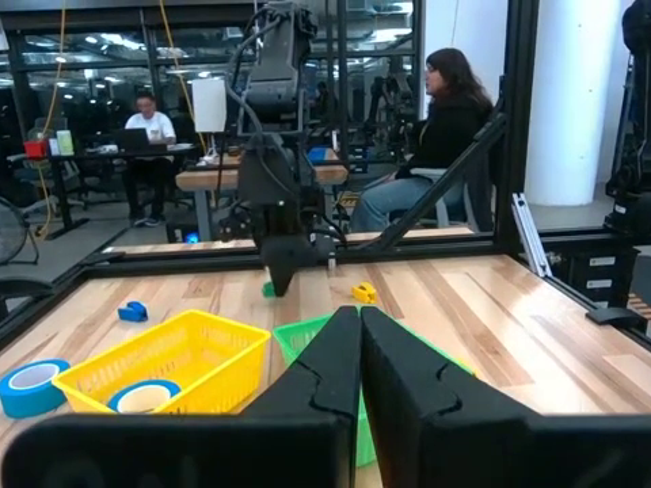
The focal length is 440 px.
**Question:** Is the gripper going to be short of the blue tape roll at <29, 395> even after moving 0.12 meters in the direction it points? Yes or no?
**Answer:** yes

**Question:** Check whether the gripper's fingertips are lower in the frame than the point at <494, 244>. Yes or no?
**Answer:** yes

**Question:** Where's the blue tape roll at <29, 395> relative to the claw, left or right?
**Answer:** left

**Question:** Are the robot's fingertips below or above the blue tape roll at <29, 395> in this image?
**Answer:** above

